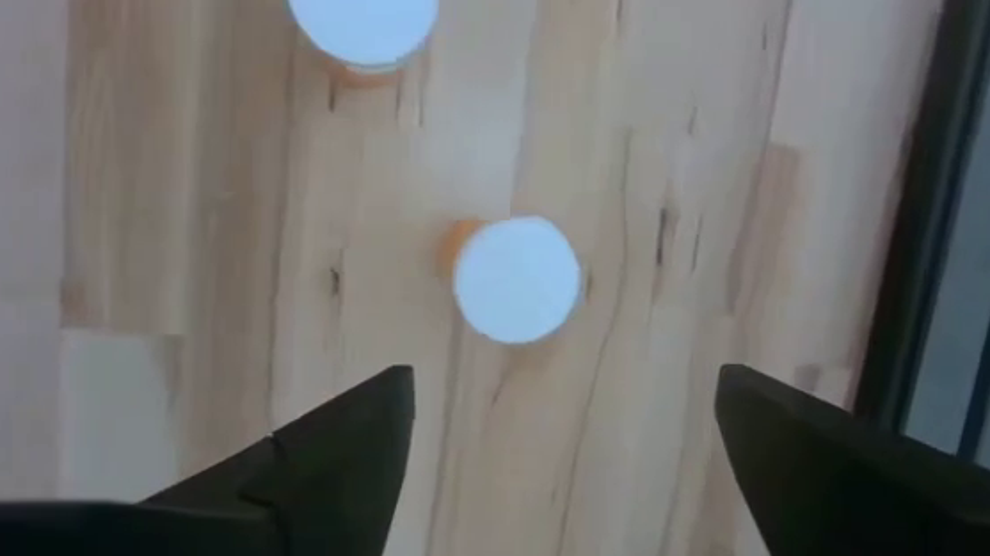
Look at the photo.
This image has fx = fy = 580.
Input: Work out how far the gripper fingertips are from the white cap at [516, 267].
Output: 94 mm
